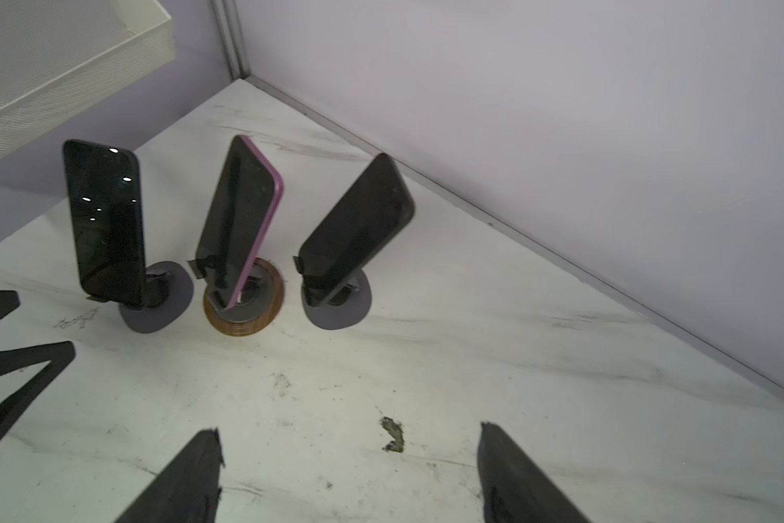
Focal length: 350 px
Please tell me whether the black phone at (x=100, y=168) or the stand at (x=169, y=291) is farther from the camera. My answer is the stand.
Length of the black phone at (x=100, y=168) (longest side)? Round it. around 14 centimeters
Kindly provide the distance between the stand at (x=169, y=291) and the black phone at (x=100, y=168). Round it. Roughly 16 centimeters in a straight line.
